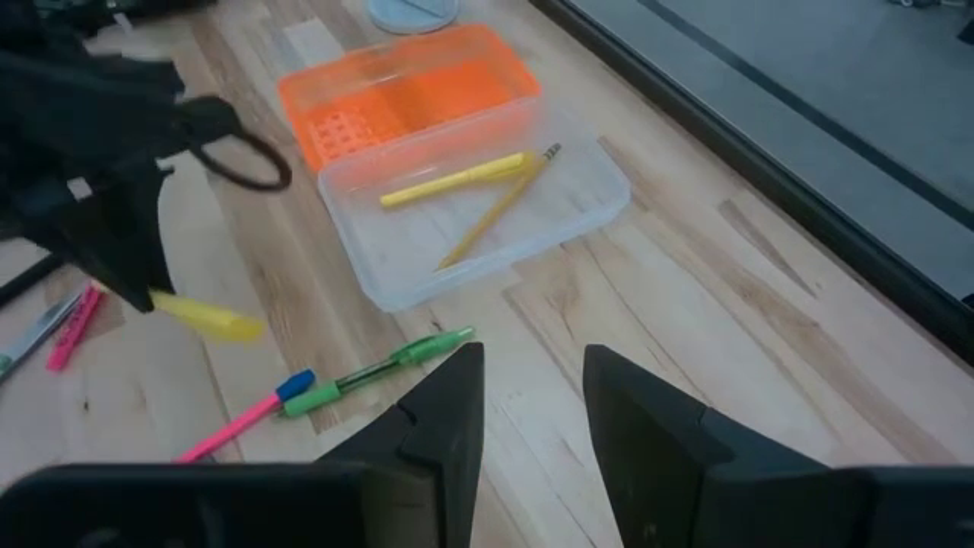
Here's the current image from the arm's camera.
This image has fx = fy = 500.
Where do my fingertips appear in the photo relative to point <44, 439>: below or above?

The fingertips appear above point <44, 439> in the photo.

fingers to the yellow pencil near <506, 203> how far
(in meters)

The separation between the fingertips and the yellow pencil near <506, 203> measures 0.310 m.

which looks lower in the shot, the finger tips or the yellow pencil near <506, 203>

The finger tips are lower in the shot.

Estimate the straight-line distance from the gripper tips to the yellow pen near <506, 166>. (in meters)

Straight-line range from the fingertips to the yellow pen near <506, 166>: 0.331 m.

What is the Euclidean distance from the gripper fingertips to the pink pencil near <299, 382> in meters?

The Euclidean distance from the gripper fingertips to the pink pencil near <299, 382> is 0.258 m.

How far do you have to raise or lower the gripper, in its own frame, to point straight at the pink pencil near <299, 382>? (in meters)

The TCP, moving up or down in the gripper's frame to center on the pink pencil near <299, 382>, needs to go 0.122 m down.

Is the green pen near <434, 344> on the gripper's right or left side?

To reach the green pen near <434, 344>, the hand has to go left.

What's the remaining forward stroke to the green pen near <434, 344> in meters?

In the pointing direction, the distance still to close between the jaws and the green pen near <434, 344> is 0.206 m.

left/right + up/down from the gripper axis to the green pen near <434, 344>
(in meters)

The in-plane displacement from the gripper axis to the green pen near <434, 344> amounts to 0.049 m to the left and 0.106 m down.

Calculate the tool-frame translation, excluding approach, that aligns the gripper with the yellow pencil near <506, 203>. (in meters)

The in-plane displacement from the gripper axis to the yellow pencil near <506, 203> amounts to 0.002 m to the right and 0.030 m down.

